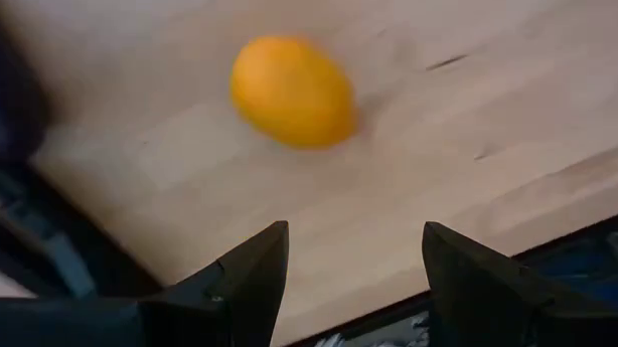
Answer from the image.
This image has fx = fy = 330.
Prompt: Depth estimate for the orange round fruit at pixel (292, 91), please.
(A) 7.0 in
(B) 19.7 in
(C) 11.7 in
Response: A

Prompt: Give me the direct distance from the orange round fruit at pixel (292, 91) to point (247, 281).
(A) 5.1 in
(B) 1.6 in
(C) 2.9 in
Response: A

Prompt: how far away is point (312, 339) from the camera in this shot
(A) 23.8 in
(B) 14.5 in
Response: B

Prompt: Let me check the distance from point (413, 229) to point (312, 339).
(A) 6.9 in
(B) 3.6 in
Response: A

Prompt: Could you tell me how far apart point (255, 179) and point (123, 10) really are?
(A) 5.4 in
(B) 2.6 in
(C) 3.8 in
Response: A

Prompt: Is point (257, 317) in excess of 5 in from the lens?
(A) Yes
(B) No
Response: B

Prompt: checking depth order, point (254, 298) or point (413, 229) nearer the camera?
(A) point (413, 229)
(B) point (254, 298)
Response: B

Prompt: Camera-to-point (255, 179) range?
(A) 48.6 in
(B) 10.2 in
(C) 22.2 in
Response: B

